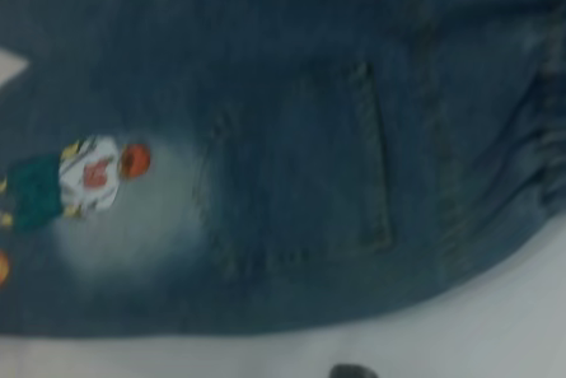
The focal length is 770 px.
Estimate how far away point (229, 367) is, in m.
0.460
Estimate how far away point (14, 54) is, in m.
0.624
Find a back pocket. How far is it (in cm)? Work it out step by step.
Location: (290, 186)
Endpoints: (279, 76), (297, 264)
Apparent size = √((297 − 279)² + (264 − 76)²) = 189 px
Real size ≈ 11.8 cm
Depth = focal length × real size ÷ apparent size = 770 × 11.8 ÷ 189 = 48.1 cm
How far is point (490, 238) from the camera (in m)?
0.377
